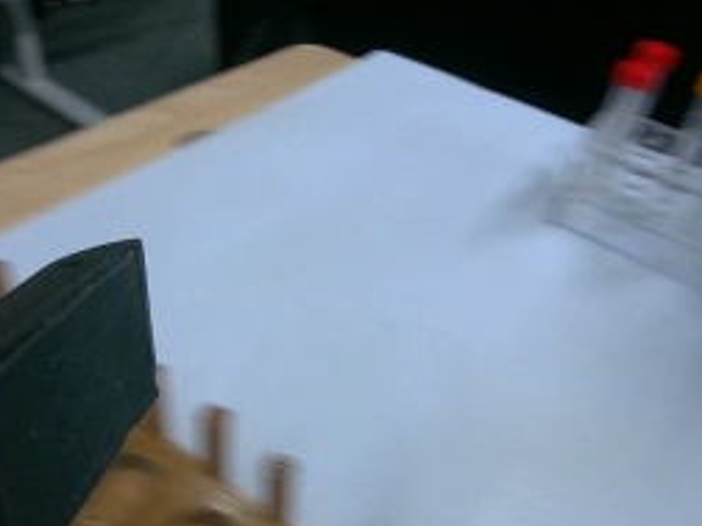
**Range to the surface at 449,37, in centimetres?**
Roughly 122.6 centimetres

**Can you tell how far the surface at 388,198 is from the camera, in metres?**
Roughly 0.443 metres

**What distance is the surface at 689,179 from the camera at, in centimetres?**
Roughly 38.0 centimetres

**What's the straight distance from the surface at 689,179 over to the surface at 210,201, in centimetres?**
Roughly 31.9 centimetres

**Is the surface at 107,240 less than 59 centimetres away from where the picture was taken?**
Yes

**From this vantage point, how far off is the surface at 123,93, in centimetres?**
Roughly 176.6 centimetres

